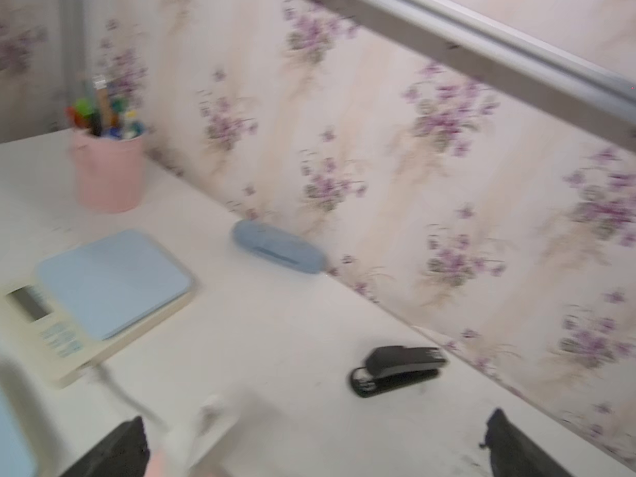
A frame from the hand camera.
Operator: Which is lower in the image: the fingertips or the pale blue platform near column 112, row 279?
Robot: The fingertips are lower in the image.
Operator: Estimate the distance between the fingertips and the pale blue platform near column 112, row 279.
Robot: 0.395 m away.
